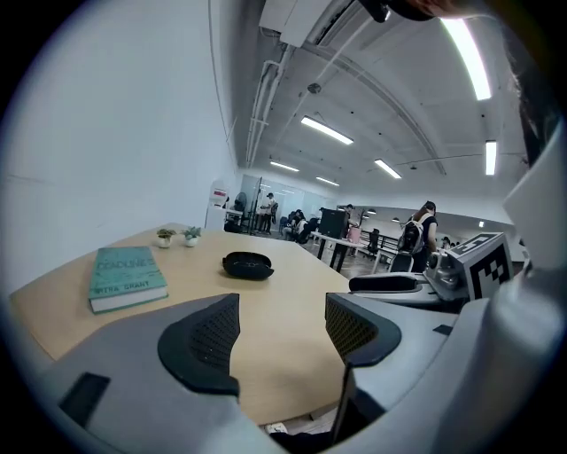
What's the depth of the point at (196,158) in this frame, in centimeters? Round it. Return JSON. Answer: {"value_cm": 116}
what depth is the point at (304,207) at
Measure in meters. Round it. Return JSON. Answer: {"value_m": 5.30}
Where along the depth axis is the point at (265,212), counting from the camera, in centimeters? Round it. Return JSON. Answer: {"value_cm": 493}
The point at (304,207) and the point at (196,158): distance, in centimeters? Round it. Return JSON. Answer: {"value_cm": 449}
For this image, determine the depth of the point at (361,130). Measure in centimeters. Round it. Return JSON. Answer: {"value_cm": 293}
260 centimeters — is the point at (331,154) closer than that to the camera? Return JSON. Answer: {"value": false}
